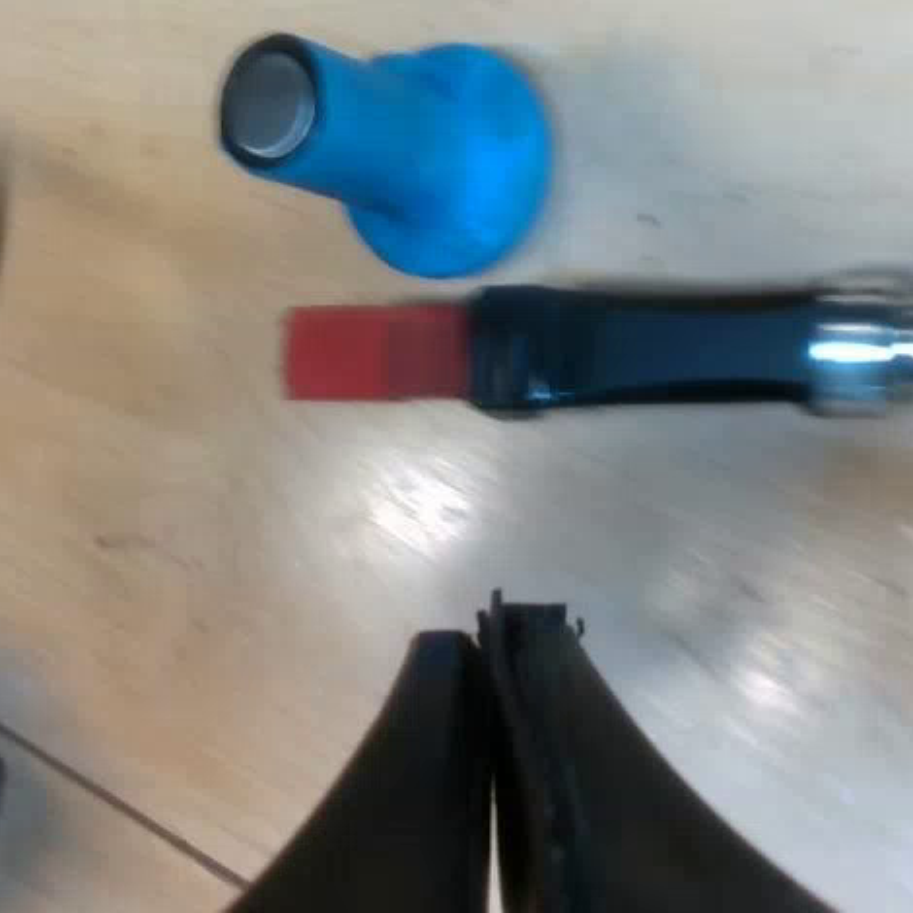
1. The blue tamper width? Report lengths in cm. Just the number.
4.3
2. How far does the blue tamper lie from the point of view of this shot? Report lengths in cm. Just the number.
24.3
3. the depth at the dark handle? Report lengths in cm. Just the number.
23.7
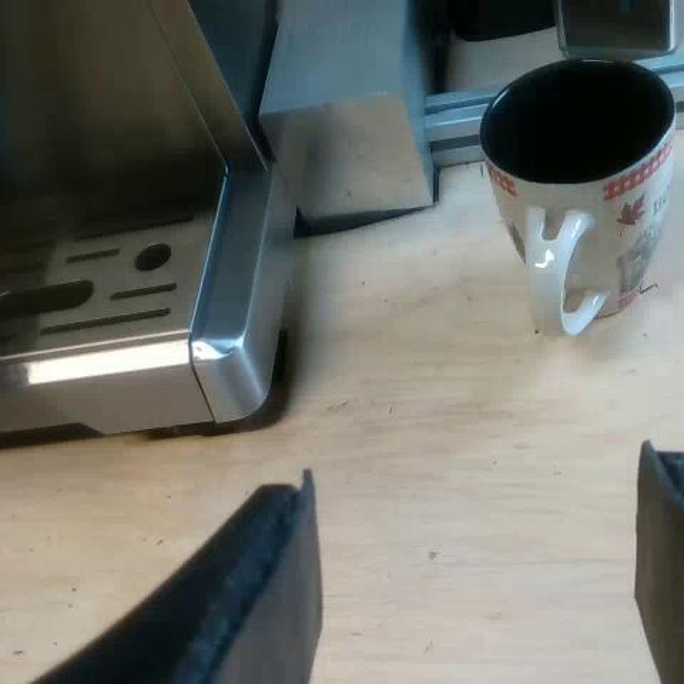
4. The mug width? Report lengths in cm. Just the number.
7.5
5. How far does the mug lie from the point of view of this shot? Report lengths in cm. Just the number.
34.2
